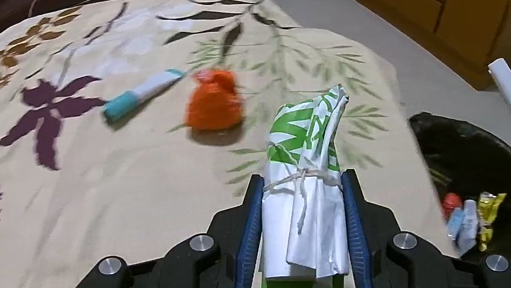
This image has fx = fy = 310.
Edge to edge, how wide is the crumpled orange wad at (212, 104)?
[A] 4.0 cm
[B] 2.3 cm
A
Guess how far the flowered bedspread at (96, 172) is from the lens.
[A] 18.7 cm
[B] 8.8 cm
A
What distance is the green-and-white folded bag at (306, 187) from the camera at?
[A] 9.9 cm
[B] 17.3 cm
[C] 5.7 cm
A
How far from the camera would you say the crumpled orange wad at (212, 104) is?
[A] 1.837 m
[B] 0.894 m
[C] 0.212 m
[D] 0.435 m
C
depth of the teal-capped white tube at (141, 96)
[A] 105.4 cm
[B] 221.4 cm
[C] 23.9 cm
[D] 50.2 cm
C
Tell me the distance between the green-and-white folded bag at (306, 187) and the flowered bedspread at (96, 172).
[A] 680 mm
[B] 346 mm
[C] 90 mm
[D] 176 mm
D
